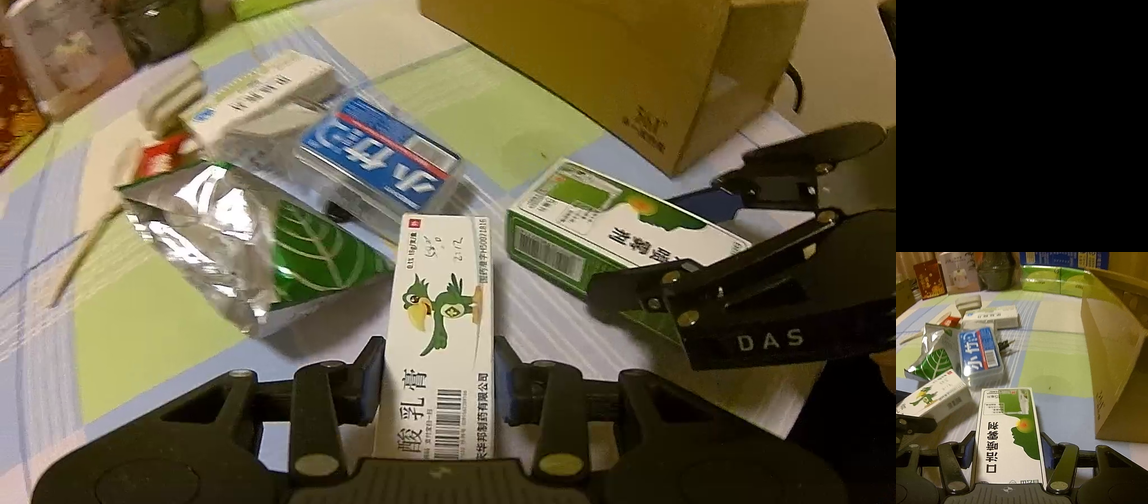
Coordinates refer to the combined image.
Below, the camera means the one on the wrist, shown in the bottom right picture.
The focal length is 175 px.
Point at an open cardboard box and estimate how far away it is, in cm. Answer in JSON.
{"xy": [1125, 372], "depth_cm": 11.0}
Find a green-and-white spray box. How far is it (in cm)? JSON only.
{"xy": [1009, 435], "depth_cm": 12.8}
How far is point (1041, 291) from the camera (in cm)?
50.5
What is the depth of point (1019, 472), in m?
0.105
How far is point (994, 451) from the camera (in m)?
0.118
